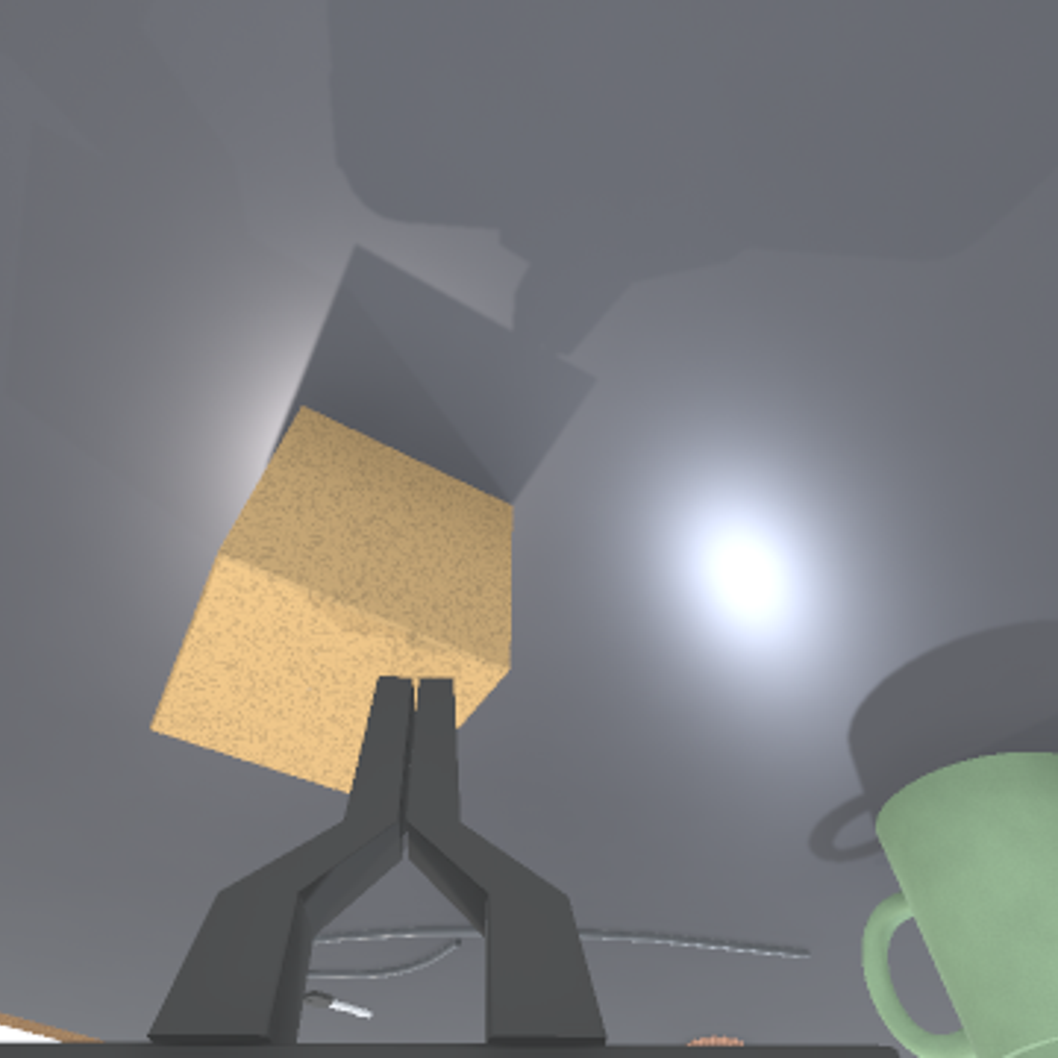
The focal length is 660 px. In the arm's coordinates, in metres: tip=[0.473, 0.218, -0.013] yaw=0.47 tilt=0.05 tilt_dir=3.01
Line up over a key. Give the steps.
Key: pixel (330, 1003)
Where the gripper would land: (424, 653)
Offset right in the image ≈ -0.081 m
Offset up in the image ≈ -0.423 m
Image right, in the arm's axes = (cos(yaw), sin(yaw)) = (cos(0.47), sin(0.47)) = (0.892, 0.453)
Image up, in the arm's axes = (-sin(yaw), cos(yaw)) = (-0.453, 0.892)
Move = offset right · image right + offset up · image up = -0.081 · (0.892, 0.453) + (-0.423) · (-0.453, 0.892) = (0.119, -0.414) m
Target = tip + move = (0.473, 0.218) + (0.119, -0.414) = (0.592, -0.196) m
Length of the move = √(0.119² + (-0.414)²) = 0.431 m
Lined up already (within 0.02 m)? 0.431 ≥ 0.02, so no
